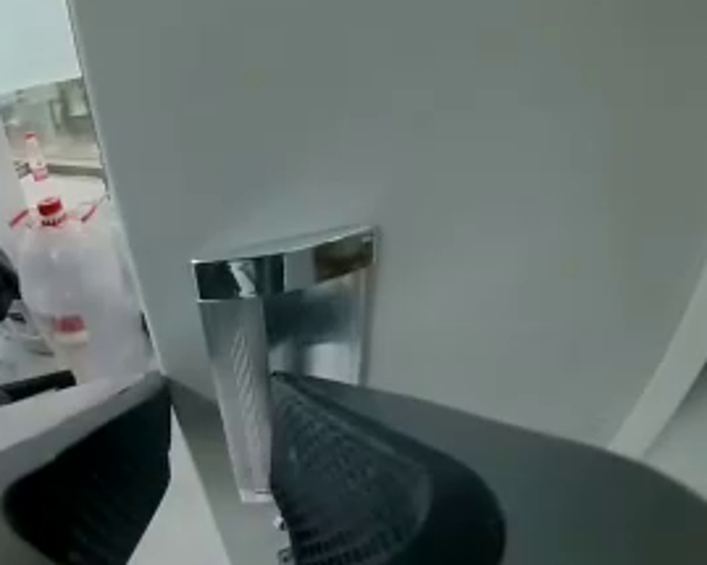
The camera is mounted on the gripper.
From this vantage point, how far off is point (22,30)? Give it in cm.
About 91.8 centimeters
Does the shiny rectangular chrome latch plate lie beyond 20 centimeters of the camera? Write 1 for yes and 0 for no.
0
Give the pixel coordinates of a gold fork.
I can't find the gold fork in this picture.
